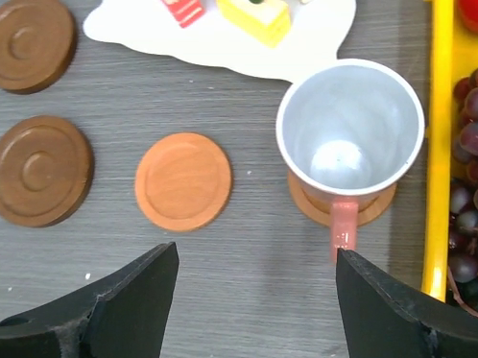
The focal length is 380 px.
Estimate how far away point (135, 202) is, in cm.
34.2
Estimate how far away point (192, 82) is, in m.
0.35
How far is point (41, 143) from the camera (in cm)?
35.9
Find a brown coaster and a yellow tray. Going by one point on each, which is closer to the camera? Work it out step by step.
Brown coaster: pixel (41, 162), depth ≈ 35.8 cm
Yellow tray: pixel (459, 50), depth ≈ 31.6 cm
Compare the depths: 31.6 < 35.8
Closer: yellow tray
